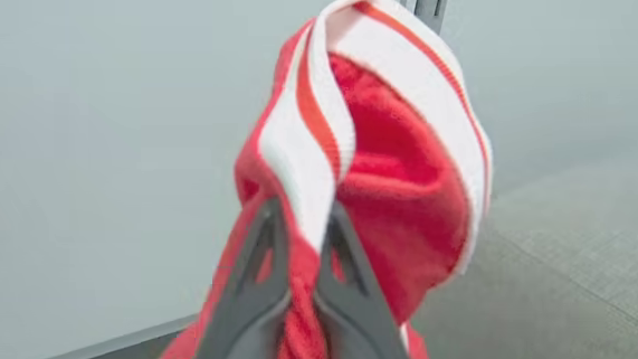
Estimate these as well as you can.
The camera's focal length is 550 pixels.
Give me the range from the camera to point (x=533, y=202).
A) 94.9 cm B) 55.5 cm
B
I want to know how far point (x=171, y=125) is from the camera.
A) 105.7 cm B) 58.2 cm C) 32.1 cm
B
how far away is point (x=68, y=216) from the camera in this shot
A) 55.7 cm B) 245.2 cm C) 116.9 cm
A
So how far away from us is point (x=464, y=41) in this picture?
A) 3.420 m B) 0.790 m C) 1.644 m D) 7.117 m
B
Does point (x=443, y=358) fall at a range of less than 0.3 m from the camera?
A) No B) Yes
A
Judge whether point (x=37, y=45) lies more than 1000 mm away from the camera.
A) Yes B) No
B
